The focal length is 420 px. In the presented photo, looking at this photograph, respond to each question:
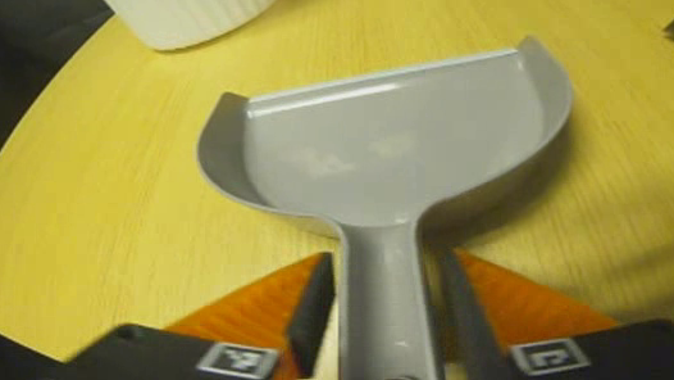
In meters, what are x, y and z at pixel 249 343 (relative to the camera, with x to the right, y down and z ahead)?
(-0.022, 0.044, 0.095)

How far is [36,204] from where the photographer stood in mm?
282

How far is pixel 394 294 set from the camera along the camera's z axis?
5.32 inches

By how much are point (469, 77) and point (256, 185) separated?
147mm

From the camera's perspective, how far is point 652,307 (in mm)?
121

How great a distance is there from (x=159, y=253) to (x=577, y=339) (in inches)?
8.05

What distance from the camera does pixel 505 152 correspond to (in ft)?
0.64

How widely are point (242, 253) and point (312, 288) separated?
0.09m

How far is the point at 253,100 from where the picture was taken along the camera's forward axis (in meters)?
0.26

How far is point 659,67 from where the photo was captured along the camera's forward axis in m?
0.19

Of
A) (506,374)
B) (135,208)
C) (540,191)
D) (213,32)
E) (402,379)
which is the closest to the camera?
(506,374)

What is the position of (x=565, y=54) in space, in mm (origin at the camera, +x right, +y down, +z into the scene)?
(154, -99, 230)

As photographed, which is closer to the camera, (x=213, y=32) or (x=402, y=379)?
(x=402, y=379)

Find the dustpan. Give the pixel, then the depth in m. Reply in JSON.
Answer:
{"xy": [391, 131], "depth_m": 0.227}

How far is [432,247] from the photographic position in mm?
173

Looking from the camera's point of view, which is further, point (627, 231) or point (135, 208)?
point (135, 208)

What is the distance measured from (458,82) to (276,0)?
272 mm

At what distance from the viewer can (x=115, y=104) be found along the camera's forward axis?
356 millimetres
